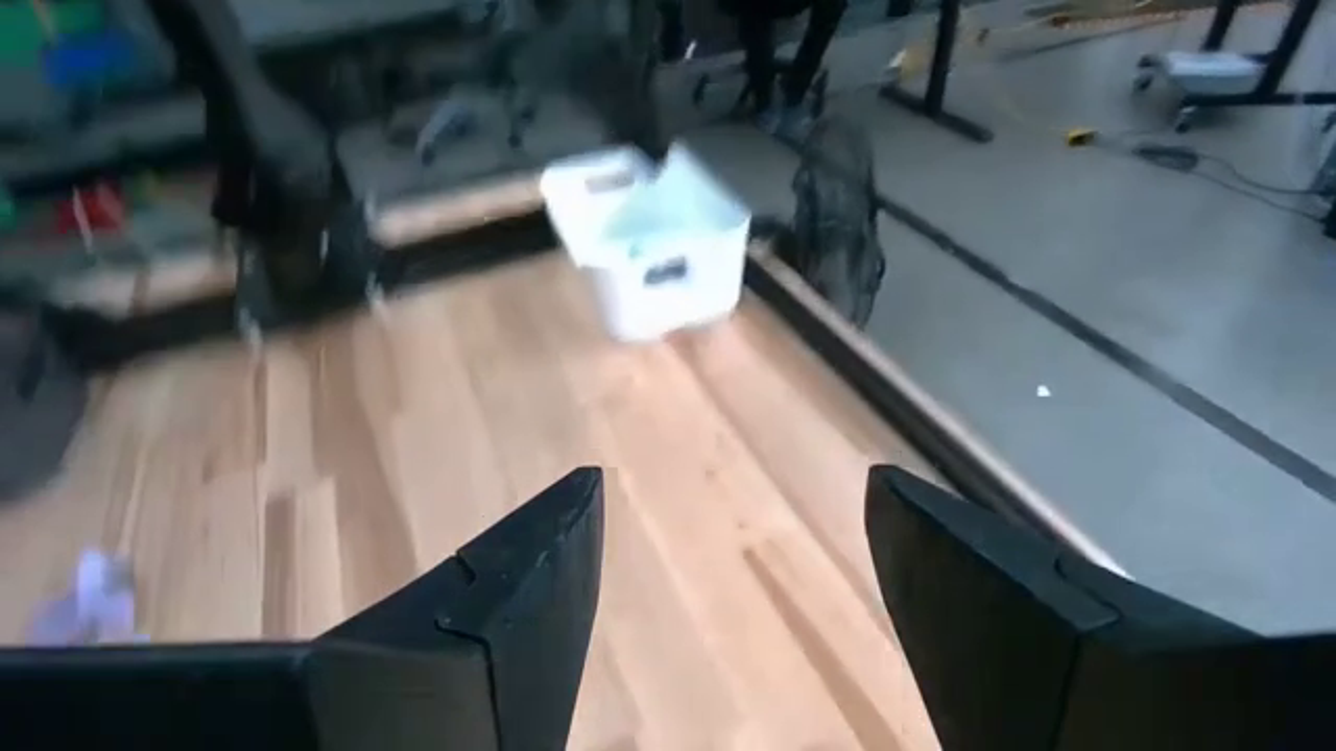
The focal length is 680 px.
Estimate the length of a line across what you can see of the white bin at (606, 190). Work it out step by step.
Physical span ≈ 15.1 cm
Edge pixels: (572, 259), (746, 208)
Span in pixels = √((746 - 572)² + (259 - 208)²) = 181 px
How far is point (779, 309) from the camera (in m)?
0.59
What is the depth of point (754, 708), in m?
0.34
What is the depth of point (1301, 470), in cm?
149.9
